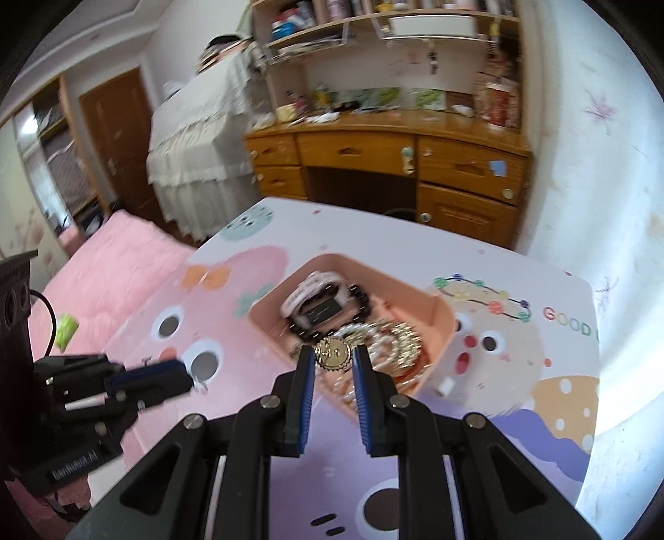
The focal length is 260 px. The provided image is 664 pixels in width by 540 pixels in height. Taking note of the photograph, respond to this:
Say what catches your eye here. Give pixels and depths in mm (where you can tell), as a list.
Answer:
- cartoon-printed cover (533,458)
- wooden dresser (457,166): 623 mm
- pink tray (440,316): 228 mm
- round gold brooch (332,353): 126 mm
- pale pink watch (309,293): 243 mm
- black bead bracelet (361,299)

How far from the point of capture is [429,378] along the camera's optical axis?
18.9 centimetres

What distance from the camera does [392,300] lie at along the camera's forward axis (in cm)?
27.1

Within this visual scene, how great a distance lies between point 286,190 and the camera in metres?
1.123

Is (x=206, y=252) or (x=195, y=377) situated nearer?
(x=195, y=377)

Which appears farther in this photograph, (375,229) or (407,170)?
(407,170)

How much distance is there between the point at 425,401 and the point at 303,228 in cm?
33.0

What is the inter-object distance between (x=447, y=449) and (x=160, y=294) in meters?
0.463

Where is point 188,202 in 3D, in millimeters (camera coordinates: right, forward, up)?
(-1009, 1494, 582)

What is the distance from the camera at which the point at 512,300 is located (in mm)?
253

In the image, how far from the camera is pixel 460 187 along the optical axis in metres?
0.664

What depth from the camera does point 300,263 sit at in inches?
14.18

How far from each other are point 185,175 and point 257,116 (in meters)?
0.676

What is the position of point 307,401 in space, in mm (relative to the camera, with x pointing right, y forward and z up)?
(-9, 82, -40)

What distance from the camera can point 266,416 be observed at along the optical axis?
7.1 cm

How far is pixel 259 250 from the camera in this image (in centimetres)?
40.3

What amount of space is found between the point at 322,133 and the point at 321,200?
36.6cm

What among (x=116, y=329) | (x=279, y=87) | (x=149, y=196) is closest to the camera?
(x=116, y=329)
